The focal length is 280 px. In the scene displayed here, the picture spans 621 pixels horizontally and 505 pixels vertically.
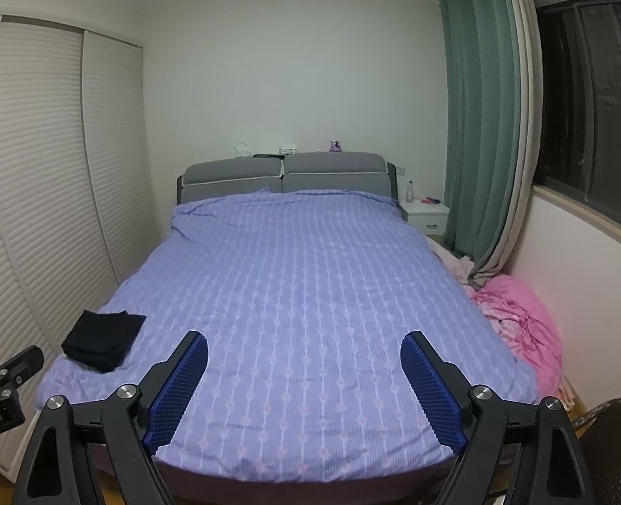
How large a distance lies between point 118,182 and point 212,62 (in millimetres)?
1369

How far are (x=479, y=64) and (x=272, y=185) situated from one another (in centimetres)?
195.2

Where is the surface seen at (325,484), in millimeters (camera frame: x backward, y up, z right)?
(-525, -575, 40)

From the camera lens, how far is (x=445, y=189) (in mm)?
2442

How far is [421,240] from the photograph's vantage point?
163.5cm

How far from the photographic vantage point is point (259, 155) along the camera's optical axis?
233.3cm

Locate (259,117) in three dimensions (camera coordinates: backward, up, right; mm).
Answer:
(-2295, 1207, -449)

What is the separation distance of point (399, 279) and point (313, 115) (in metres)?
1.737

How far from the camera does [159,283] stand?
123.1 centimetres

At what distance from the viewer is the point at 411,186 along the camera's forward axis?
249.1 centimetres

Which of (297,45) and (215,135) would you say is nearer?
(297,45)

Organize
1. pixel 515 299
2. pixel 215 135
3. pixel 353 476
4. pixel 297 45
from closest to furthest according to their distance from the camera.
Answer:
pixel 353 476 < pixel 515 299 < pixel 297 45 < pixel 215 135

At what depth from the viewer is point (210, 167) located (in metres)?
2.286

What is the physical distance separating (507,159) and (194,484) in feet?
7.132

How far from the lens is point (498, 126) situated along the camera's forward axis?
1.430 metres

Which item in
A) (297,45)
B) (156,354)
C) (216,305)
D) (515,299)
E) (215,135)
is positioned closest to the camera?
(156,354)

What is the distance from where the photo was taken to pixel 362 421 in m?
0.632

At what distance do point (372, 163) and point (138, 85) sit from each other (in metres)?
2.377

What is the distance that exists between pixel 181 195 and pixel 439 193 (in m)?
2.417

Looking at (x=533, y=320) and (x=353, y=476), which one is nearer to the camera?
(x=353, y=476)

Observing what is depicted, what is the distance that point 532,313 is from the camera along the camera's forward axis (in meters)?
1.243

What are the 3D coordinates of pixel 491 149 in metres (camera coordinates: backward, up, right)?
(-1.595, 0.724, 1.277)

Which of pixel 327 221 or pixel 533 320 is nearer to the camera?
pixel 533 320
